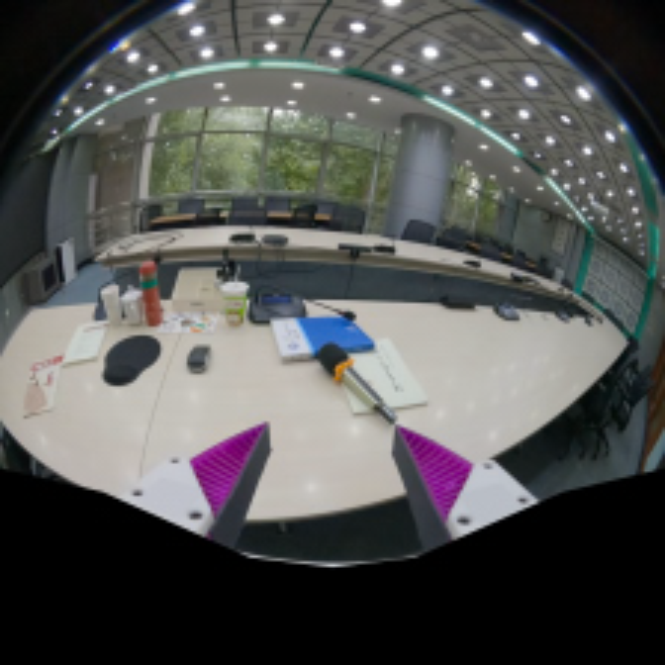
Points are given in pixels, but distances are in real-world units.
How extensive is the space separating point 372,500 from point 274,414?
0.929ft

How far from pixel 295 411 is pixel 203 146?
225.32 inches

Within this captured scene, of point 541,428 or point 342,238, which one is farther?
point 342,238

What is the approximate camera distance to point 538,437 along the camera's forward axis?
5.730 feet

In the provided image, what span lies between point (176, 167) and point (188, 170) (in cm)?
31.1

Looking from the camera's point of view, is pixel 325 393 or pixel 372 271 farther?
pixel 372 271

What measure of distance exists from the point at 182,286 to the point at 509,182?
8397 mm

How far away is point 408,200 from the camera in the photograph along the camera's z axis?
3867 millimetres

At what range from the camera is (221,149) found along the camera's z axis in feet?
12.995

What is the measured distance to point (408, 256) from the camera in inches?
86.41

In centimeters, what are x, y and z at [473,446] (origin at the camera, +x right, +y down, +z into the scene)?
(34.4, 28.2, 52.2)

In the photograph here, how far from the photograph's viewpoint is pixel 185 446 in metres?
0.424

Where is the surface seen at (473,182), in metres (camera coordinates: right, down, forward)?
(4.144, -4.396, 5.868)

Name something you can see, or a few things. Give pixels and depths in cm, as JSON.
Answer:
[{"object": "long pale conference table", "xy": [491, 372], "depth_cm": 81.0}, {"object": "mouse", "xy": [200, 357], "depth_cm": 62.9}, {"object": "red bottle", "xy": [149, 289], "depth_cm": 69.3}]

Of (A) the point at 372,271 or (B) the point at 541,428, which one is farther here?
(A) the point at 372,271

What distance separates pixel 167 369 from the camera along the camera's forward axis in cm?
60.0

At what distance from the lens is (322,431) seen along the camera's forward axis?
0.530 metres

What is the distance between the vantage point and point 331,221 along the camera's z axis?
3347 millimetres
